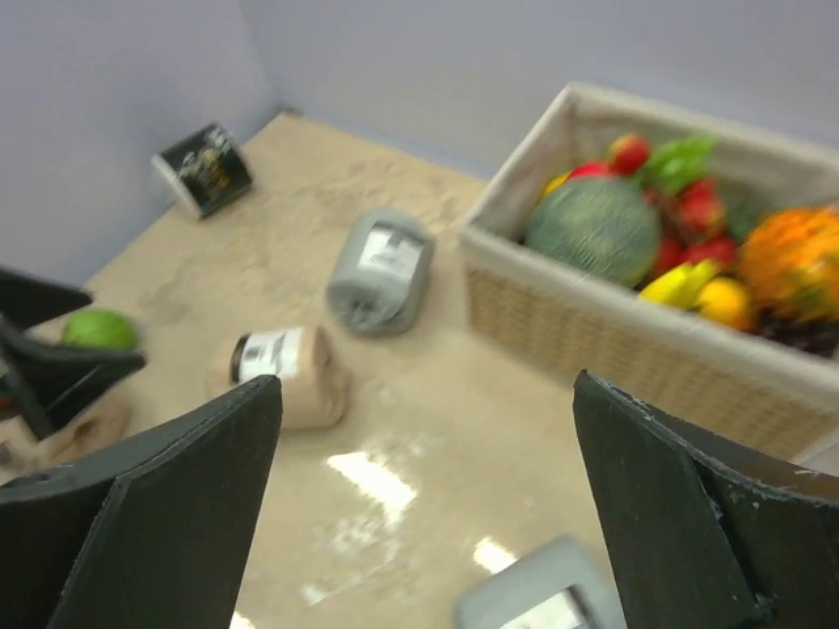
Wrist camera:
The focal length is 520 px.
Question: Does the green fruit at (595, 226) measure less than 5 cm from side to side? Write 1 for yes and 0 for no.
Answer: 0

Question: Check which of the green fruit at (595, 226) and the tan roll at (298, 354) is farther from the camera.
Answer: tan roll

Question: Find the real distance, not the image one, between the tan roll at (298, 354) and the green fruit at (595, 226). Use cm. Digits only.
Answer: 30.2

